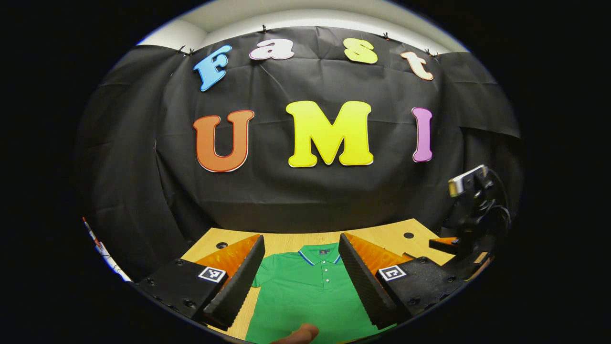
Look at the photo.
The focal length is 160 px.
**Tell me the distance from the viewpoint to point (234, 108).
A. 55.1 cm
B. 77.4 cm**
A

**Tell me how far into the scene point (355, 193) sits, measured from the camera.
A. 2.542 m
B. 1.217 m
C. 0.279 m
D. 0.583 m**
D

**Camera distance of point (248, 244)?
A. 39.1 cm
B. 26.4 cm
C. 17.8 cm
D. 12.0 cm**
D

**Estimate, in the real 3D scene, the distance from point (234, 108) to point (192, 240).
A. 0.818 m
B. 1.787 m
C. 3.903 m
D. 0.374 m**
A

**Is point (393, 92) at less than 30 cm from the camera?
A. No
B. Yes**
A

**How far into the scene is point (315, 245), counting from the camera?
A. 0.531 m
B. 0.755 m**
A

